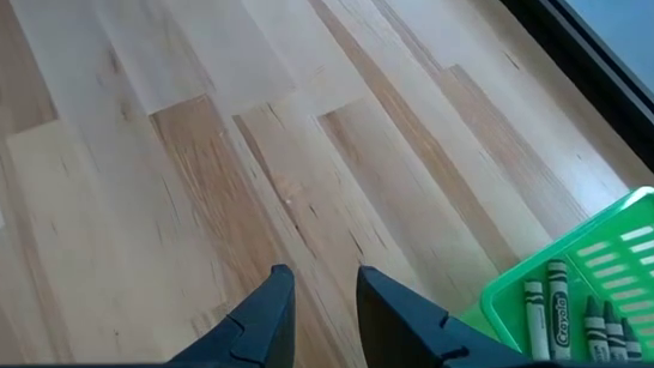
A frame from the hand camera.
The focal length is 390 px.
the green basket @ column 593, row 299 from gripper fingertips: 7.5 inches
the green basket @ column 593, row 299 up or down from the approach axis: down
